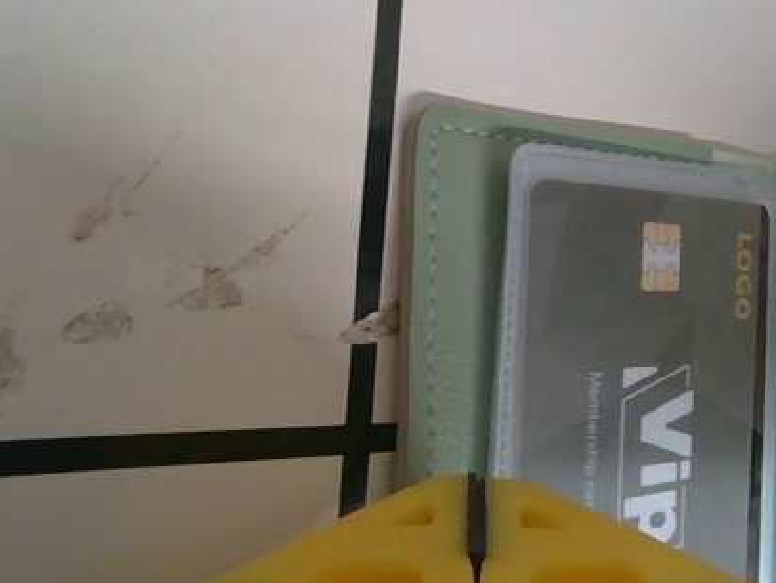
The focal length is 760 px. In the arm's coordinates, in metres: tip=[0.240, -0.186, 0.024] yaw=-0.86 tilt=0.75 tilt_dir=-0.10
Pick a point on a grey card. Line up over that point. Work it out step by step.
Grey card: pixel (631, 335)
Where the gripper would land: (423, 490)
Error right in the picture ≈ 0.033 m
Error up in the picture ≈ 0.020 m
Picture right, in the arm's axes = (cos(yaw), sin(yaw)) = (cos(-0.86), sin(-0.86)) = (0.652, -0.758)
Picture up, in the arm's axes = (-sin(yaw), cos(yaw)) = (0.758, 0.652)
Move = error right * picture right + error up * picture up = 0.033 * (0.652, -0.758) + 0.020 * (0.758, 0.652) = (0.037, -0.012) m
Goal = tip + move = (0.240, -0.186) + (0.037, -0.012) = (0.277, -0.198) m
Distance to move = sqrt(0.037^2 + (-0.012)^2) = 0.039 m
Lined up before the move (within 0.02 m)? 0.039 >= 0.02, so no
